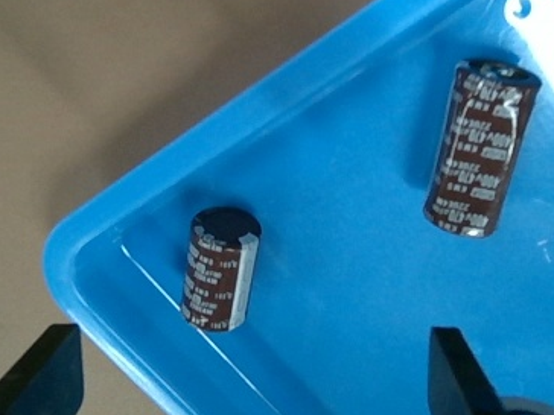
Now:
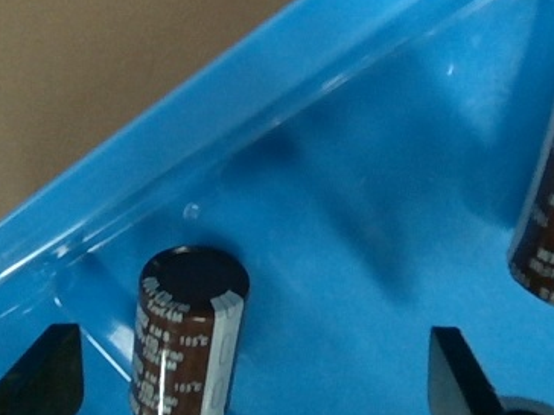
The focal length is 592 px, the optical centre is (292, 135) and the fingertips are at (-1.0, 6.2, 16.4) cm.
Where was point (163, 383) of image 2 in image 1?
[208, 294]
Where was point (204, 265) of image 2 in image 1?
[230, 218]
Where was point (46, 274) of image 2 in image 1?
[118, 230]
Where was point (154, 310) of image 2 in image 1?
[203, 245]
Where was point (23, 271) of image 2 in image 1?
[112, 226]
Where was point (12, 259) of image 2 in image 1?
[107, 218]
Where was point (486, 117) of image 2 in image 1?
[408, 119]
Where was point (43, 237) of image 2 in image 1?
[126, 204]
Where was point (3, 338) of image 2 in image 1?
[93, 274]
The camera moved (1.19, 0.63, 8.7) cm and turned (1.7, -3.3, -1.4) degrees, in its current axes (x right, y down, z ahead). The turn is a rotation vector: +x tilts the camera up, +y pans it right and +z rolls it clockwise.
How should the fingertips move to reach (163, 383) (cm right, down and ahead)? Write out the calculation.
Match in image 1: (208, 294)
Lens distortion: small
With the camera's turn undone = (208, 294) rotated by (-1.7, 3.3, 1.4) degrees = (238, 310)
Shift in x = 238 - 163 = 75 px
Pixels from centre = 238 - 292 = -54 px
Depth = (focal length × move right - pixels from centre × move ahead) / shift = (592 × 1.19 - (-54) × 8.7) / 75 = (704.48 - (-469.8)) / 75 = 1174.28 / 75 = 15.7 cm
Right of the camera = (x - centre x) × depth / focal length = (163 - 292) × 15.7 / 592 = -3.4 cm
Down from the camera = (y - centre y) × depth / focal length = (383 - 135) × 15.7 / 592 = 6.6 cm
From the fingertips = (right, down, depth) - fingertips = (-3.4, 6.6, 15.7) - (-1.0, 6.2, 16.4) = (-2.4, 0.4, -0.7) cm
Would closing now pinch that exact spot? maybe
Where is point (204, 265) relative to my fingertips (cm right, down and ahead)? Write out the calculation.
Match in image 1: (230, 218)
Lens distortion: small
With the camera's turn undone = (230, 218) rotated by (-1.7, 3.3, 1.4) degrees = (262, 234)
Shift in x = 262 - 204 = 58 px
Pixels from centre = 262 - 292 = -30 px
Depth = (focal length × move right - pixels from centre × move ahead) / shift = (592 × 1.19 - (-30) × 8.7) / 58 = (704.48 - (-261)) / 58 = 965.48 / 58 = 16.6 cm
Right of the camera = (x - centre x) × depth / focal length = (204 - 292) × 16.6 / 592 = -2.5 cm
Down from the camera = (y - centre y) × depth / focal length = (265 - 135) × 16.6 / 592 = 3.6 cm
From the fingertips = (right, down, depth) - fingertips = (-2.5, 3.6, 16.6) - (-1.0, 6.2, 16.4) = (-1.5, -2.6, 0.2) cm
Would closing now pinch that exact spot? no
